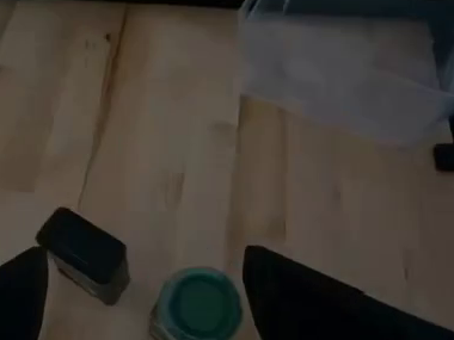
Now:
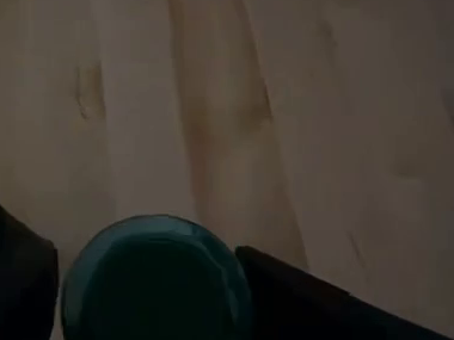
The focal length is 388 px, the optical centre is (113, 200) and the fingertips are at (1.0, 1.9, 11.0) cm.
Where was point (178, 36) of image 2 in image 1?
[237, 169]
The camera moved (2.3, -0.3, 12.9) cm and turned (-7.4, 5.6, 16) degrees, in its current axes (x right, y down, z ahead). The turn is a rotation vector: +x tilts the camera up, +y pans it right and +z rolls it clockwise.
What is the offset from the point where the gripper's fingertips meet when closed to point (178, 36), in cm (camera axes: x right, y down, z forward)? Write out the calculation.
Same point in image 1: (237, 169)
Lens distortion: small
With the camera's turn undone = (237, 169) rotated by (7.4, -5.6, -16) degrees = (179, 92)
Shift in y = 92 - 36 = 56 px
Pixels from centre = 92 - 200 = -108 px
Depth = (focal length * move down - pixels from centre * move ahead) / shift = (388 * (-0.3) - (-108) * 12.9) / 56 = (-116.4 - (-1393.2)) / 56 = 1276.8 / 56 = 22.8 cm
Right of the camera = (x - centre x) * depth / focal length = (178 - 113) * 22.8 / 388 = 3.8 cm
Down from the camera = (y - centre y) * depth / focal length = (36 - 200) * 22.8 / 388 = -9.6 cm
Offset = (right, down, depth) - fingertips = (3.8, -9.6, 22.8) - (1.0, 1.9, 11.0) = (2.8, -11.5, 11.8) cm
Is that point where the fingertips would close? no
